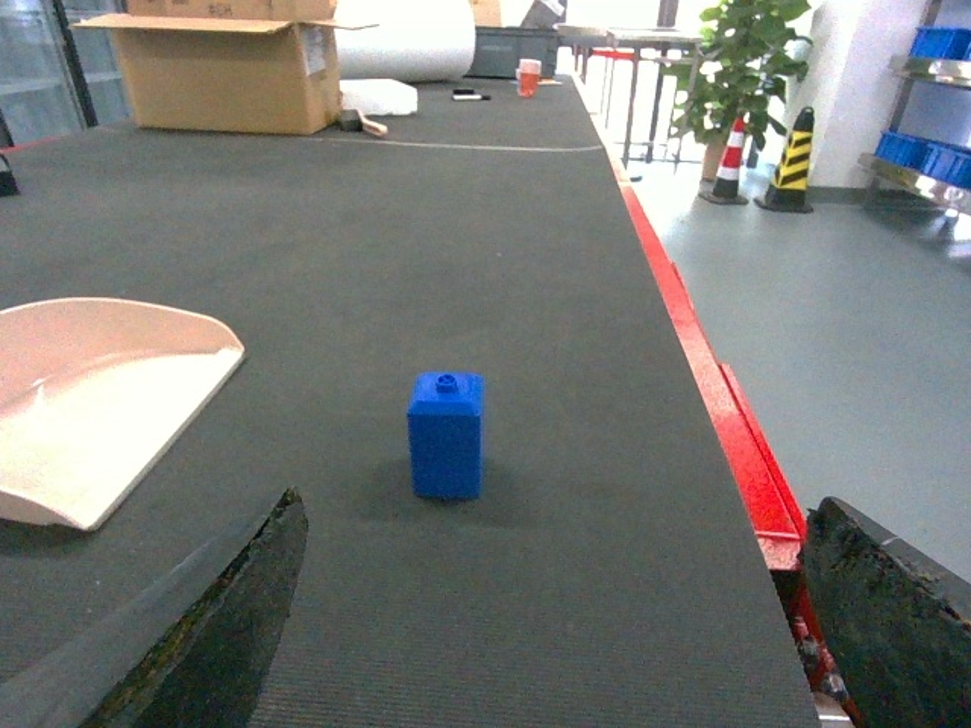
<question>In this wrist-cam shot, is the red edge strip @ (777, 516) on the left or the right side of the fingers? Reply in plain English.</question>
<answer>Relative to my fingers, the red edge strip @ (777, 516) is on my right.</answer>
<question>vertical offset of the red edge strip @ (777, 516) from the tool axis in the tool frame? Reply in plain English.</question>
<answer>The gripper's vertical error to the red edge strip @ (777, 516), expressed in its own frame, is 215 mm down.</answer>
